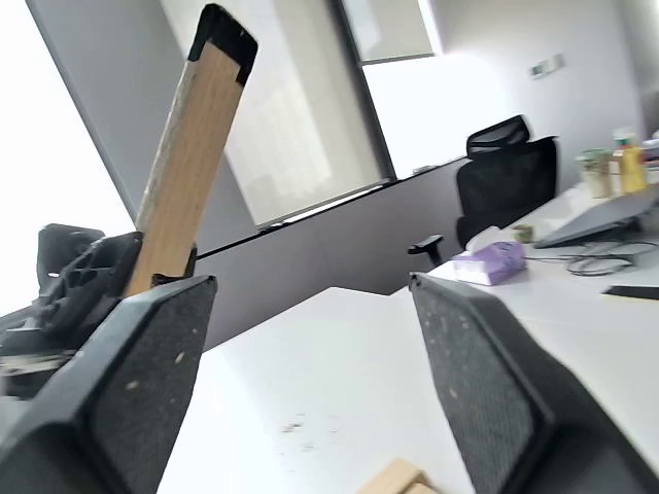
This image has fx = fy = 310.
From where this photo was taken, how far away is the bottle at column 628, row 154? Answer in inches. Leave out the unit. 33.7
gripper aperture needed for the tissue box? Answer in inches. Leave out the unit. 3.3
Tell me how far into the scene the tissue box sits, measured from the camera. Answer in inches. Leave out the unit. 26.4
